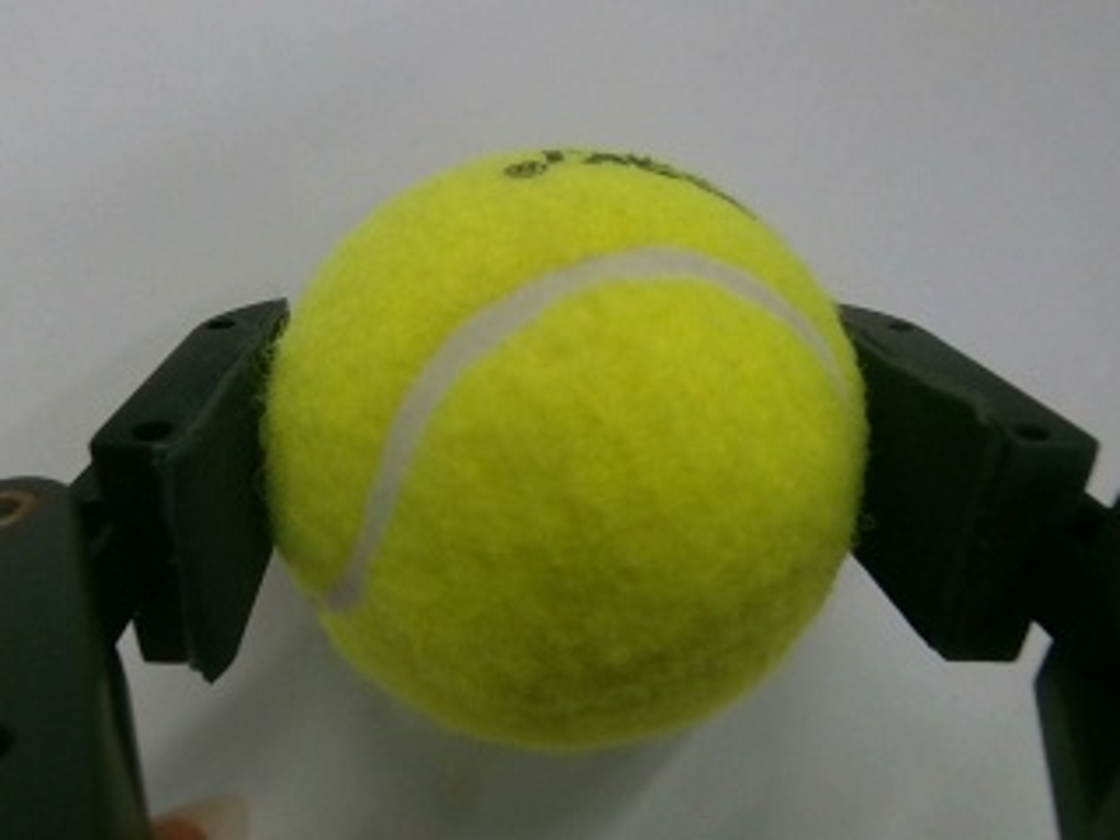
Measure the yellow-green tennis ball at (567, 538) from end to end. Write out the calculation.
True span ~ 6.2 cm
Endpoints: (567, 152), (567, 747)
Apparent span = 747 - 152 = 595 px
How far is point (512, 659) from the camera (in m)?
0.07
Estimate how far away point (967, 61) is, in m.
0.17
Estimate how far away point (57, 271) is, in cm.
12.2
